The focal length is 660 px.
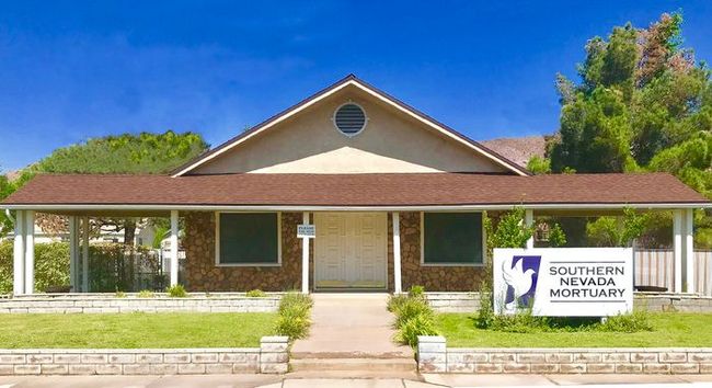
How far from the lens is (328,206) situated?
651 inches

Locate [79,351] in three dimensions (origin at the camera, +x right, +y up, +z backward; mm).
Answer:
(-3931, -2234, -9328)

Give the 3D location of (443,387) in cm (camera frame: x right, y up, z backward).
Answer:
(114, -253, -860)

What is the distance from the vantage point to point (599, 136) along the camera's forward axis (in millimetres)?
26625

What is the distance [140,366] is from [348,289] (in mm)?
9249

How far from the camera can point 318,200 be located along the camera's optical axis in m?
16.9

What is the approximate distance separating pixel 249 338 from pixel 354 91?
376 inches

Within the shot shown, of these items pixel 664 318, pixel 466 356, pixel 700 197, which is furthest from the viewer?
pixel 700 197

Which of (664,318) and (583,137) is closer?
(664,318)

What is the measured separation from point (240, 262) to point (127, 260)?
19.4 feet

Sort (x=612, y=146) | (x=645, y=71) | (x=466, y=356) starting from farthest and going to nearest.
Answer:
(x=645, y=71) → (x=612, y=146) → (x=466, y=356)

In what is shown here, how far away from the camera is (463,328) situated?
12242 mm

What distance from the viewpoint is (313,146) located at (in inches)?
759

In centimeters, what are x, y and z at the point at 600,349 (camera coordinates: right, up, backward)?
(350, -222, -939)

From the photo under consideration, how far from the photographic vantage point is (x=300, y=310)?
12.8 meters

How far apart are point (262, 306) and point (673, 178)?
39.5 feet

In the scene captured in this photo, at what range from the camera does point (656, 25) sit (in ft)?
152

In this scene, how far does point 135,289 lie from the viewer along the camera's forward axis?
69.5ft

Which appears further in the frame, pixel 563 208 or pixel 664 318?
pixel 563 208

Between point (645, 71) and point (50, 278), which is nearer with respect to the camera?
point (50, 278)

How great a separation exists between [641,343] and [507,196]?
6.85m

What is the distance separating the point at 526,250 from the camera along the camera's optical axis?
12289 millimetres

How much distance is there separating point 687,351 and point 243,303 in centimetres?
891
